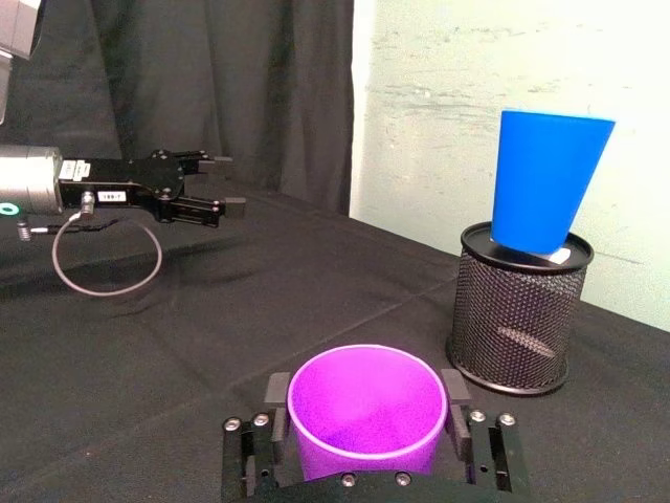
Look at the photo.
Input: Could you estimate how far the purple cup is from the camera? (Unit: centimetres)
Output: I'd estimate 16.9 centimetres.
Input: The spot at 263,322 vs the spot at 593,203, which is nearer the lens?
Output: The spot at 263,322 is closer.
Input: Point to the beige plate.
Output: This image doesn't seem to have a beige plate in it.
